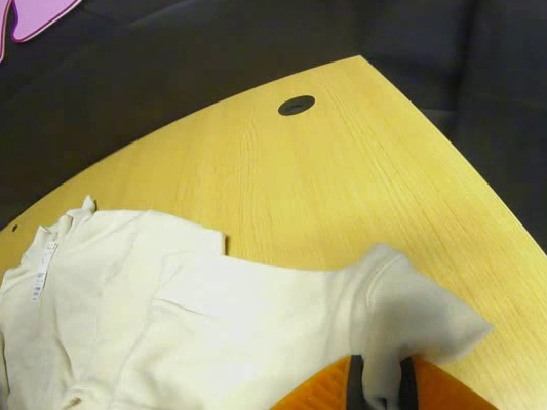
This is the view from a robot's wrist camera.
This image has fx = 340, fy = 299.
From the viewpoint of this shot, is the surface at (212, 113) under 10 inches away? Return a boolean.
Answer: false
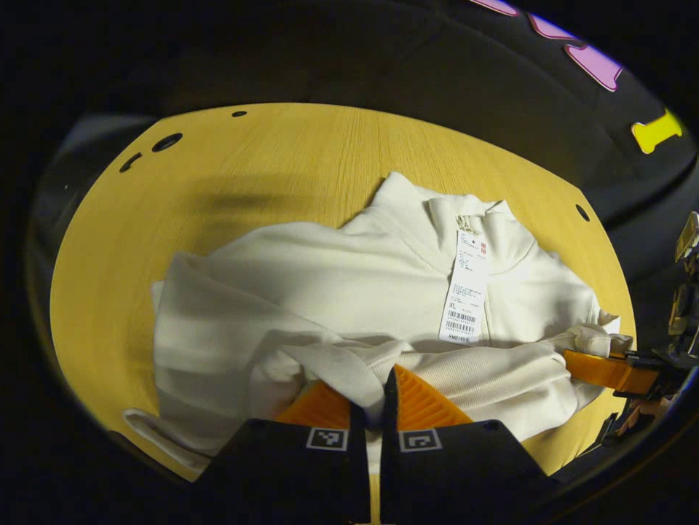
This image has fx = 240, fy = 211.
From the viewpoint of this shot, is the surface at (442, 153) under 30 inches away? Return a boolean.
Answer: true
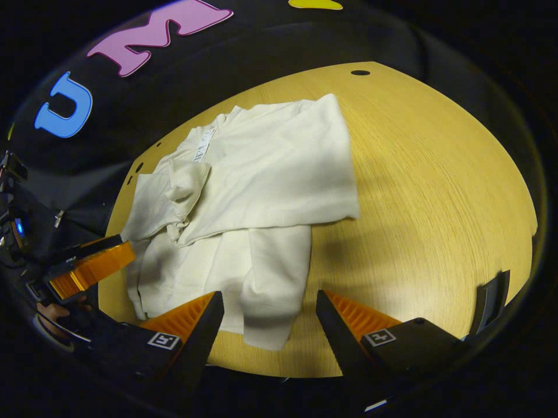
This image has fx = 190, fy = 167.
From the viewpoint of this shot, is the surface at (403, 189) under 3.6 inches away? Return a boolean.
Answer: false
